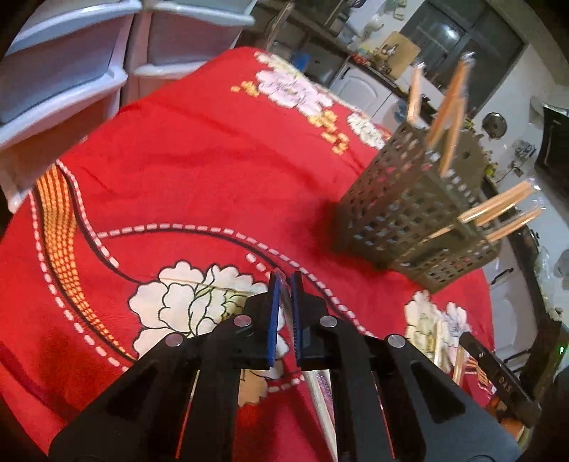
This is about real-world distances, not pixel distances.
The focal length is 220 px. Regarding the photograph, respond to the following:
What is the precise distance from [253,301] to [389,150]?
16.5 centimetres

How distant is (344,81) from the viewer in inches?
54.43

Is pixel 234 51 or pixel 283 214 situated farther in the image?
pixel 234 51

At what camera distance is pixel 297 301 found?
0.309 feet

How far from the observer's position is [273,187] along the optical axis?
196mm

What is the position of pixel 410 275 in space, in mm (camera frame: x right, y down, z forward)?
(139, 53, 208)

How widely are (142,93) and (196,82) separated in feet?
0.839

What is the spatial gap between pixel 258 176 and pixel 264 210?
1.52 inches

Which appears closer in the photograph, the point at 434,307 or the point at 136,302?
the point at 136,302

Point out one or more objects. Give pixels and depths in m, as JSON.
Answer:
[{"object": "perforated grey metal utensil caddy", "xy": [408, 216], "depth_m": 0.155}, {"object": "red floral tablecloth", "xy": [198, 171], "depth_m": 0.167}]

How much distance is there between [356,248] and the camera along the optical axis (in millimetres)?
193

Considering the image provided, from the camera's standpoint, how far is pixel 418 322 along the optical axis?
0.179 m

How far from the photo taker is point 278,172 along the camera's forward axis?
0.687 feet

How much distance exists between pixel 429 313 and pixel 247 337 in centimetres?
23.7

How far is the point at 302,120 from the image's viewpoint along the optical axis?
0.315m

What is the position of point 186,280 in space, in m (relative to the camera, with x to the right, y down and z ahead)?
(-0.058, 0.032, 0.118)

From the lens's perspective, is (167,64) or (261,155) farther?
(167,64)

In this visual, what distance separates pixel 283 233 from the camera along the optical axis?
0.567ft
